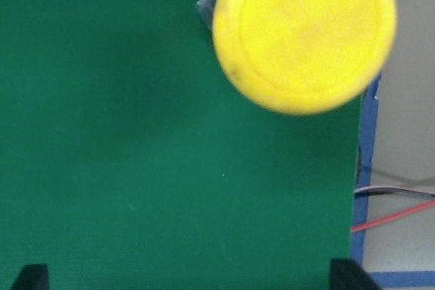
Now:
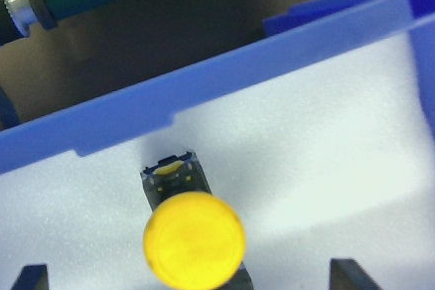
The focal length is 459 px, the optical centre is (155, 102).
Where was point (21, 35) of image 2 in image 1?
out of view
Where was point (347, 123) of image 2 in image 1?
out of view
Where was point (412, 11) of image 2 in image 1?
out of view
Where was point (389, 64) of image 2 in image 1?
out of view
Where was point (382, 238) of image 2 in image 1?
out of view
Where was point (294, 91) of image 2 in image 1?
out of view
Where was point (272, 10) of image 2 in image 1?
out of view
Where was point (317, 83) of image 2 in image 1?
out of view
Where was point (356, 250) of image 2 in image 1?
out of view
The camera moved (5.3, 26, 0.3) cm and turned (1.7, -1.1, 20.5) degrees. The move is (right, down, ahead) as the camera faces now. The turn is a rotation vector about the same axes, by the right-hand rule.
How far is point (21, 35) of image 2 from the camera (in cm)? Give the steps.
In image 1: out of view, so can't triangulate
Estimated depth ≈ 20.2 cm
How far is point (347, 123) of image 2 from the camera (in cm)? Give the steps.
In image 1: out of view, so can't triangulate
Estimated depth ≈ 26.5 cm
